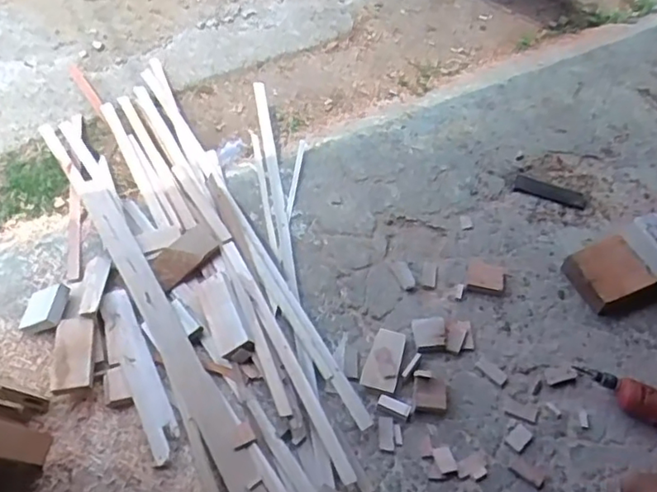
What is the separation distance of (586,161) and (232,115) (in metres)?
1.101

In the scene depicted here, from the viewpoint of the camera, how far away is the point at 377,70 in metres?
2.122

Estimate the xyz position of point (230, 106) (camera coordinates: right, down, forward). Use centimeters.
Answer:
(-31.6, -44.9, 194.5)

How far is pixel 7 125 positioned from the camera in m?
1.842

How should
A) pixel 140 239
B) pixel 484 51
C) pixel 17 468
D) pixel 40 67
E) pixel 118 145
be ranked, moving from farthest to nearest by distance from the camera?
1. pixel 484 51
2. pixel 40 67
3. pixel 118 145
4. pixel 140 239
5. pixel 17 468

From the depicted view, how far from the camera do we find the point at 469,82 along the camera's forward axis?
80.51 inches

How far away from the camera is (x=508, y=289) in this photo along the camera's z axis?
5.074 feet

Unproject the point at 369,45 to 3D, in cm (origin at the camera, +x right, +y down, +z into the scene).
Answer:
(14.9, -72.5, 219.4)

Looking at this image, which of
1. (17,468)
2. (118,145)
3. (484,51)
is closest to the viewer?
(17,468)

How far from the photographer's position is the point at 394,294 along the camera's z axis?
1.527m

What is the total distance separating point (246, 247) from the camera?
5.026ft

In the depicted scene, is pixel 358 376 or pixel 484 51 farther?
pixel 484 51

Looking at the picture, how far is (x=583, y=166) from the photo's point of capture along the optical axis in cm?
182.4

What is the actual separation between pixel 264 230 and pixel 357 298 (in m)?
0.303

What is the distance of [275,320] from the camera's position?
1.418 meters

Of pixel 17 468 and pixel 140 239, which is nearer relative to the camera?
pixel 17 468

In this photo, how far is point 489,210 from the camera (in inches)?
67.36

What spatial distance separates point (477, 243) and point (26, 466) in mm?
1174

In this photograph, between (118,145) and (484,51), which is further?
(484,51)

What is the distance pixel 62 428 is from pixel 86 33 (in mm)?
1462

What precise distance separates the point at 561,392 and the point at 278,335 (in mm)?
665

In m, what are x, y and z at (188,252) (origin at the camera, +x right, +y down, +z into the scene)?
(-0.345, 0.015, 1.497)

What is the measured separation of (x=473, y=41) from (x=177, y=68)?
3.572ft
